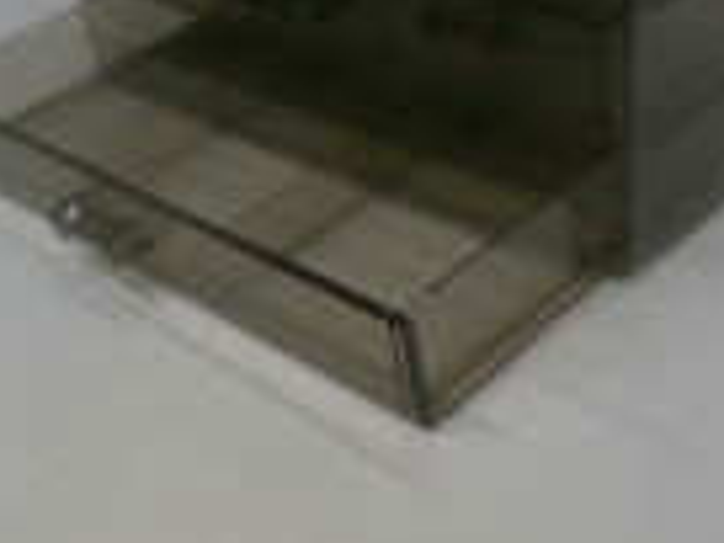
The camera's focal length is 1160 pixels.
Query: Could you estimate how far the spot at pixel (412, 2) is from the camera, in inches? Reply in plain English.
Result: The camera sees the spot at pixel (412, 2) at a depth of 11.8 in.
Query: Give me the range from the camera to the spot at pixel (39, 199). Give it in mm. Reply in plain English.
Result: From where the picture was taken, the spot at pixel (39, 199) is about 353 mm away.
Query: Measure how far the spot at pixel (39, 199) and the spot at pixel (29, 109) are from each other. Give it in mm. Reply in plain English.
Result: Taking depth into account, the spot at pixel (39, 199) and the spot at pixel (29, 109) are 75 mm apart.
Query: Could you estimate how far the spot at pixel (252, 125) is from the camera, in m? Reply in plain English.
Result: Measured from the camera, the spot at pixel (252, 125) is 0.380 m away.
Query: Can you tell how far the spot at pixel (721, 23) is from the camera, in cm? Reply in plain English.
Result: In camera coordinates, the spot at pixel (721, 23) has a depth of 28.1 cm.
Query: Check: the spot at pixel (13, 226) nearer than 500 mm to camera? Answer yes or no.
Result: yes
